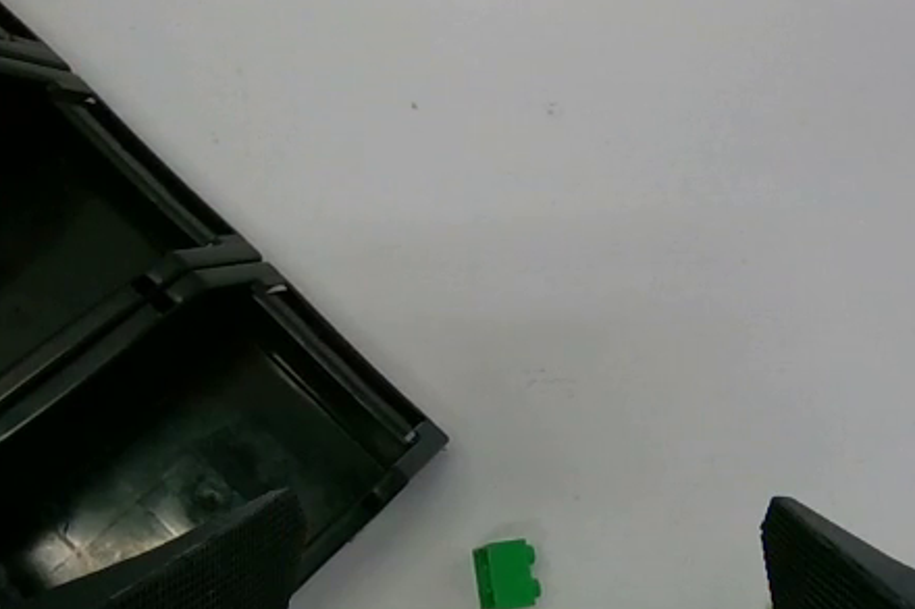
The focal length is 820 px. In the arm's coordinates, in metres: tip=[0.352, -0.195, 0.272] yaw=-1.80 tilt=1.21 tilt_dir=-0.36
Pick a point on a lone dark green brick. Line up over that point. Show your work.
Lone dark green brick: pixel (506, 578)
Spot straight below the gripper: (372, 605)
Offset right in the picture ≈ 0.056 m
Offset up in the picture ≈ 0.012 m
Picture right, in the arm's axes = (cos(yaw), sin(yaw)) = (cos(-1.80), sin(-1.80)) = (-0.227, -0.974)
Picture up, in the arm's axes = (-sin(yaw), cos(yaw)) = (0.974, -0.227)
Move = offset right × picture right + offset up × picture up = 0.056 × (-0.227, -0.974) + 0.012 × (0.974, -0.227) = (-0.001, -0.057) m
Target = tip + move = (0.352, -0.195) + (-0.001, -0.057) = (0.351, -0.252) m
Length of the move = √((-0.001)² + (-0.057)²) = 0.057 m
Already lined up (within 0.02 m)? 0.057 ≥ 0.02, so no
